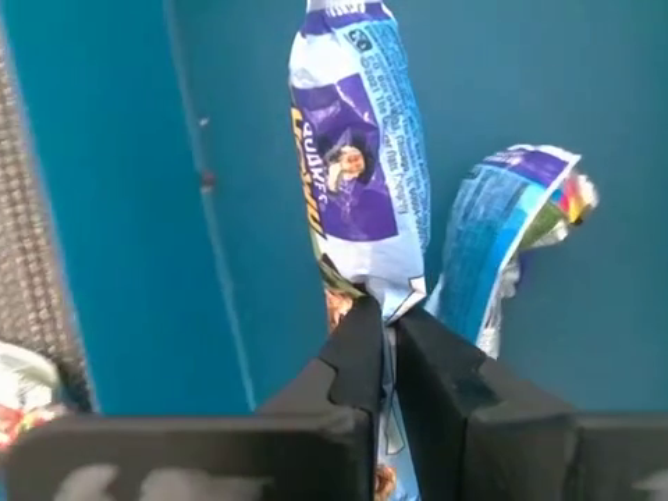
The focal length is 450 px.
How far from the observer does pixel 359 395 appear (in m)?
0.063

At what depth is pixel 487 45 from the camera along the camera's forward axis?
14.3 centimetres

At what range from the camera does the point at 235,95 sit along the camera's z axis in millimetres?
164

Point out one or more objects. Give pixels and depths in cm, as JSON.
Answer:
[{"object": "blue-purple bar", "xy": [348, 139], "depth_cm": 8.3}]

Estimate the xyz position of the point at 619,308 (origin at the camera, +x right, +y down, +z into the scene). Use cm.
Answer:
(9.3, 1.9, 14.5)

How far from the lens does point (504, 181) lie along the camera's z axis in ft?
0.349

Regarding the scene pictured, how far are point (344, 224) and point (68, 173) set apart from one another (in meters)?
0.074

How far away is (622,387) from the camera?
14.8cm

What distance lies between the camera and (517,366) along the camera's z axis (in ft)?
0.508

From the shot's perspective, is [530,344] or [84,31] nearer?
[84,31]

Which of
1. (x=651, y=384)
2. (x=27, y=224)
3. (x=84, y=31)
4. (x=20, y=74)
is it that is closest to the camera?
(x=20, y=74)

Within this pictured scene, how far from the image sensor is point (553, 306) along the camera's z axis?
149mm

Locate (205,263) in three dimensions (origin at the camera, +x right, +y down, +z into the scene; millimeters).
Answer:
(-47, 5, 165)

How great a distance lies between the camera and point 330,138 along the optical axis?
8.4 centimetres

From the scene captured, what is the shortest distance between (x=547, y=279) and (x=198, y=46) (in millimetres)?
148

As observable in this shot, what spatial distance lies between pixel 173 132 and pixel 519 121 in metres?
0.116

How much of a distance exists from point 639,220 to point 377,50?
10.8 centimetres

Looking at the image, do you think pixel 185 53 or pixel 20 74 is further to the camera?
pixel 185 53
